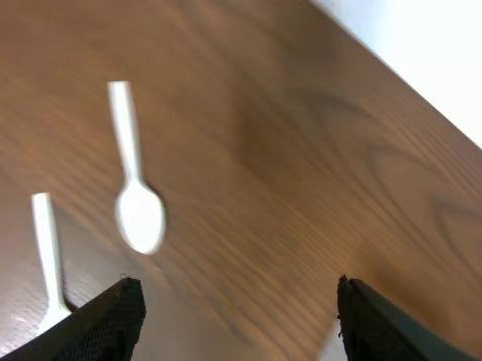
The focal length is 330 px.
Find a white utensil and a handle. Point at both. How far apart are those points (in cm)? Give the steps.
White utensil: pixel (140, 215), depth ≈ 31.0 cm
Handle: pixel (125, 118), depth ≈ 32.2 cm
Offset in the image plane ≈ 9.6 cm
Depth offset = 32.2 − 31.0 = 1.2 cm
Total distance = √(offset in the image plane² + depth offset²) = √(9.6² + 1.2²) = 9.7 cm
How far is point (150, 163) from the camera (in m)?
0.33
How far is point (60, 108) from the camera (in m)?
0.31
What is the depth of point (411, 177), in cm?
38.9
